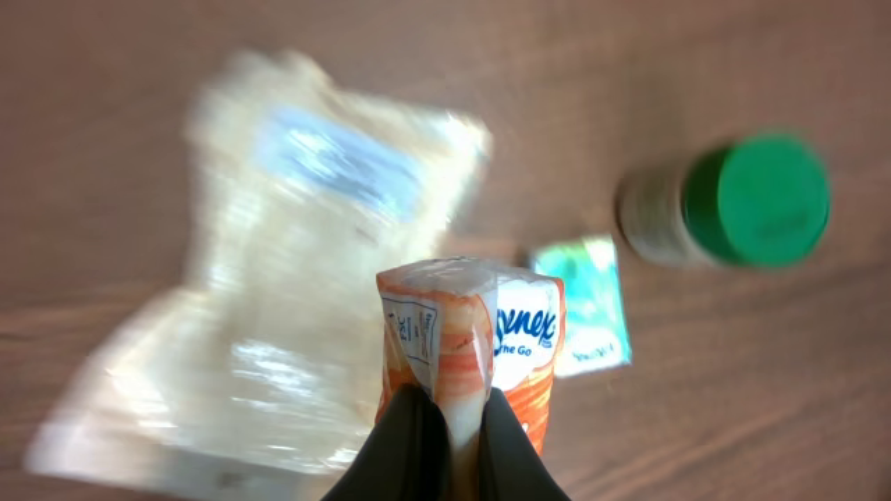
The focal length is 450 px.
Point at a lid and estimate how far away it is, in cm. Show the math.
Position in the image: (756, 187)
Edge pixels: (682, 200), (829, 200)
Apparent size = 829 - 682 = 147 px
Physical size ≈ 7.0 cm
Depth = focal length × physical size / apparent size = 450 × 7.0 / 147 = 21.4 cm
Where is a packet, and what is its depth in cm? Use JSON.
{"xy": [475, 312], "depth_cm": 8.3}
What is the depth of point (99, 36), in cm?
23.3
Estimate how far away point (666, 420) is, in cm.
29.8
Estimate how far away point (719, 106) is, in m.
0.306
